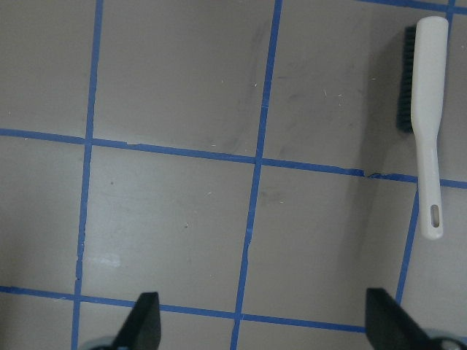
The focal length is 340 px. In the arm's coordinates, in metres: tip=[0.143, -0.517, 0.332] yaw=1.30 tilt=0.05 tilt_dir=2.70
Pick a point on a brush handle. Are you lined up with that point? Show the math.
Brush handle: at (432, 28)
Where the gripper would land: (243, 203)
Gap right in the image ~ 0.236 m
Gap up in the image ~ 0.219 m
Image right, in the arm's axes = (cos(yaw), sin(yaw)) = (cos(1.30), sin(1.30)) = (0.267, 0.964)
Image up, in the arm's axes = (-sin(yaw), cos(yaw)) = (-0.964, 0.267)
Move = gap right * image right + gap up * image up = 0.236 * (0.267, 0.964) + 0.219 * (-0.964, 0.267) = (-0.148, 0.286) m
New position = tip + move = (0.143, -0.517) + (-0.148, 0.286) = (-0.005, -0.231) m
Distance to move = sqrt((-0.148)**2 + 0.286**2) = 0.322 m
Lined up (within 0.02 m)? 0.322 >= 0.02, so no
